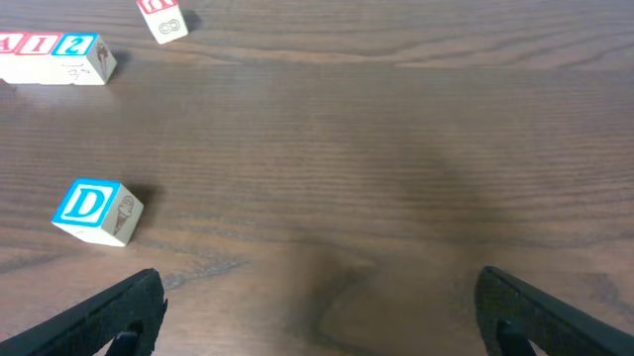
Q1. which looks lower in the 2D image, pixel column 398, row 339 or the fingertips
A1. pixel column 398, row 339

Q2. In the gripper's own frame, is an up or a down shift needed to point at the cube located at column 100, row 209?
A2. down

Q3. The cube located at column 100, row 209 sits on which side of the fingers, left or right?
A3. left

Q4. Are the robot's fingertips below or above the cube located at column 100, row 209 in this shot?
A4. below

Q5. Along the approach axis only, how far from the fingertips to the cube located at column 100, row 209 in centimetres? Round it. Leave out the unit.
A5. 9

